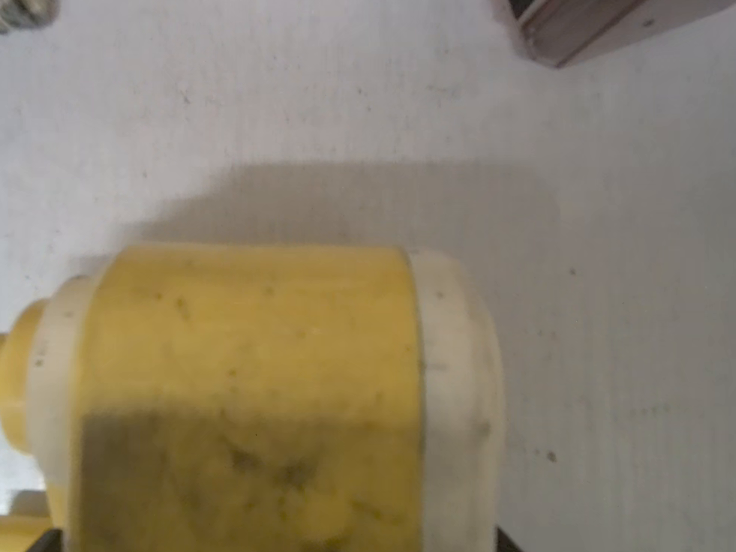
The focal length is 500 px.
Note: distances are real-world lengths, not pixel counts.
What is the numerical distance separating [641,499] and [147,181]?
126mm

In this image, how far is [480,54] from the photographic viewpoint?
4.71 inches

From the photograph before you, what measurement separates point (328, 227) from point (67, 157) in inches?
2.42

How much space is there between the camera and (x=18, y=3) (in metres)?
0.097

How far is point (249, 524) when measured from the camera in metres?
0.067

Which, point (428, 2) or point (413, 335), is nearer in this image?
point (413, 335)

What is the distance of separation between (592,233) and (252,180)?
0.075 m

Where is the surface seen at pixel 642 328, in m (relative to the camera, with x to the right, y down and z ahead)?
(0.057, 0.011, 0.126)

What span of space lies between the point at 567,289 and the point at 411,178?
0.041 metres

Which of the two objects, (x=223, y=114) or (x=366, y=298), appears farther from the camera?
(x=223, y=114)

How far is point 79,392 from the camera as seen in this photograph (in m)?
0.065

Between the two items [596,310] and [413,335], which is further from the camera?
[596,310]

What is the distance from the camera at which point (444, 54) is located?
0.387ft

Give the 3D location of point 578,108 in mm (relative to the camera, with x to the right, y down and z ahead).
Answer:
(44, -34, 124)

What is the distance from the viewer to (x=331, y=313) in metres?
0.074

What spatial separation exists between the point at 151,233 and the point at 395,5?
0.072 m

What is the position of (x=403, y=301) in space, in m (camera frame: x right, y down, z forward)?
(0.004, 0.003, 0.076)

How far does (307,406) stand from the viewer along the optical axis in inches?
2.73

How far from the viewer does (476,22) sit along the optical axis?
0.119 m

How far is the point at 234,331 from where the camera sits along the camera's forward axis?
0.228 ft

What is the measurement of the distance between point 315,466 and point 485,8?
0.099m
